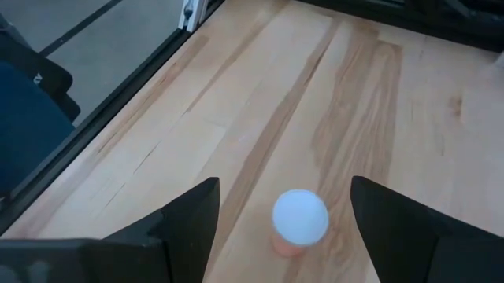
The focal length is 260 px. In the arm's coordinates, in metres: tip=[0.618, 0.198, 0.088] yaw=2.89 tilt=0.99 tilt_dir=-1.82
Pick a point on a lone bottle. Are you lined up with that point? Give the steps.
Lone bottle: at (300, 220)
Where the gripper would land, going straight down: (275, 201)
Error right in the picture ≈ 0.011 m
Error up in the picture ≈ -0.008 m
Picture right, in the arm's axes = (cos(yaw), sin(yaw)) = (cos(2.89), sin(2.89)) = (-0.969, 0.249)
Picture up, in the arm's axes = (-sin(yaw), cos(yaw)) = (-0.249, -0.969)
Move = error right × picture right + error up × picture up = 0.011 × (-0.969, 0.249) + (-0.008) × (-0.249, -0.969) = (-0.009, 0.010) m
New position = tip + move = (0.618, 0.198) + (-0.009, 0.010) = (0.609, 0.208) m
Length of the move = √((-0.009)² + 0.010²) = 0.013 m
Lined up (within 0.02 m)? 0.013 < 0.02, so yes
